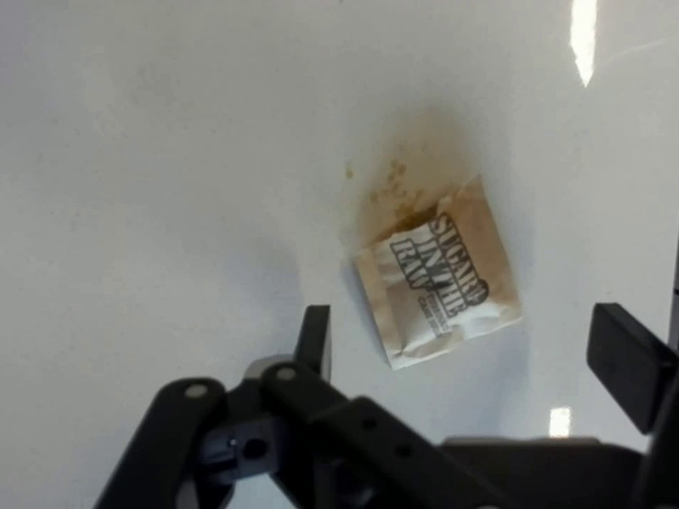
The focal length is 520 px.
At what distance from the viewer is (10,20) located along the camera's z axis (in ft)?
0.486

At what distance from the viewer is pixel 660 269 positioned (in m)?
0.179

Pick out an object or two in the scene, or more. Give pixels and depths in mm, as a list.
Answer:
- creased brown pack (424, 283): 162 mm

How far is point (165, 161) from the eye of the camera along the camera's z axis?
0.159m

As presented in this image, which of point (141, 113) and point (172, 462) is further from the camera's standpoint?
point (141, 113)

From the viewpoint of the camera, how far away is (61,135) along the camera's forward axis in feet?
0.509

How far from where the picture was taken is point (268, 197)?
163 millimetres

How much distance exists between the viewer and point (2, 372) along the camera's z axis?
0.551 feet

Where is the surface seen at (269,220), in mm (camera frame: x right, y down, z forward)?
(-22, -11, 165)

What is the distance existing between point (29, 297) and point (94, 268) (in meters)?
0.021

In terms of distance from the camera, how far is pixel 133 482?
0.086 m

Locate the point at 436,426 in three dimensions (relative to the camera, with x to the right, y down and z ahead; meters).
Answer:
(0.035, 0.062, 0.184)

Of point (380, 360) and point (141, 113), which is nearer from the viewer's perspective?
point (141, 113)

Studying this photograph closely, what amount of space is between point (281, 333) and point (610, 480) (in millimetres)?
110

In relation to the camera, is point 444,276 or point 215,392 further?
point 444,276

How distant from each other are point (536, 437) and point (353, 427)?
0.424 ft

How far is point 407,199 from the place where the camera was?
6.56 inches

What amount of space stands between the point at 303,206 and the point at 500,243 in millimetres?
64
